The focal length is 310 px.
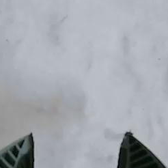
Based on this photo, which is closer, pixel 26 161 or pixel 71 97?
pixel 26 161

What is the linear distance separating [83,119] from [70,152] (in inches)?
0.69

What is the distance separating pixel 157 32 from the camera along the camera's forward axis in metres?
0.159

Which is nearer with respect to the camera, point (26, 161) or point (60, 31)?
point (26, 161)

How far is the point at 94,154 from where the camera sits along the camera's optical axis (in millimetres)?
152

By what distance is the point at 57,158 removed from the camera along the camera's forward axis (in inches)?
5.91

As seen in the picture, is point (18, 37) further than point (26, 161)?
Yes

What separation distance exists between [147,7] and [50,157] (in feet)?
0.292

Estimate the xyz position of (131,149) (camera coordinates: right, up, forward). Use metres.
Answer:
(0.016, -0.023, 0.110)

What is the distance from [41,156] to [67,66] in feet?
0.153

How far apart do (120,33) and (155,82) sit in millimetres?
30

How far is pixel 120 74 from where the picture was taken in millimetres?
156

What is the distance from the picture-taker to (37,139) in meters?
0.150

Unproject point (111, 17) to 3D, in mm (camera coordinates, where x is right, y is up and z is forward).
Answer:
(14, 33, 157)

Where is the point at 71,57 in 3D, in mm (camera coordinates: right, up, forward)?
(-6, 13, 154)

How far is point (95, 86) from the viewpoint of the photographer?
154 mm

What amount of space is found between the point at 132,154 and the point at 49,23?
80mm

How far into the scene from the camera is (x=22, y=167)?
11.0 centimetres

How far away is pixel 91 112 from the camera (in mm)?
153

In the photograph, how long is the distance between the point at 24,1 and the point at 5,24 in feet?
0.051

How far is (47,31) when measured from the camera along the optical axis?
154 millimetres
